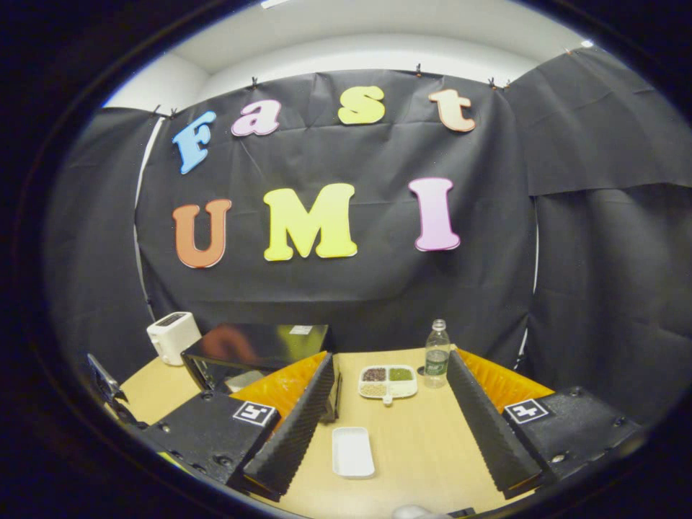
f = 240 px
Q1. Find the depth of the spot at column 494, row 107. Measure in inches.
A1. 25.3 inches

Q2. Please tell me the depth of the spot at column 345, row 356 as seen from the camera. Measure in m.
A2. 0.720 metres

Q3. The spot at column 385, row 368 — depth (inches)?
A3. 23.4 inches

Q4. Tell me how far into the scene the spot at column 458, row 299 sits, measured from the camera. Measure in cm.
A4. 75.6 centimetres

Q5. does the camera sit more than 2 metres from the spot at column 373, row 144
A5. no

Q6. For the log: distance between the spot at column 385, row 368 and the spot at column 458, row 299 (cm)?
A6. 39.0 centimetres

